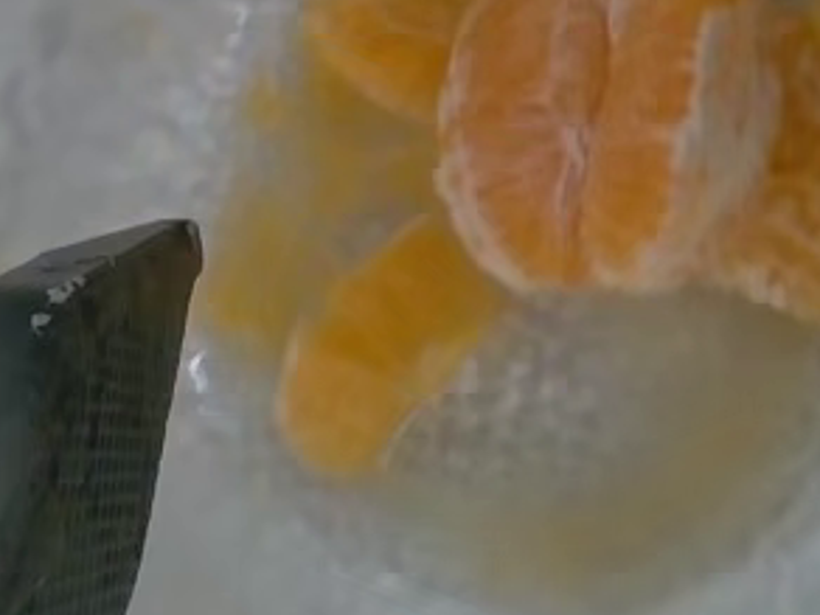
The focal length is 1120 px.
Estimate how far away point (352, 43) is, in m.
0.178
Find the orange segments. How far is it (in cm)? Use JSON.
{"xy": [622, 122], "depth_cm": 14.7}
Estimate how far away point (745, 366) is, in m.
0.169
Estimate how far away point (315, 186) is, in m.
0.191
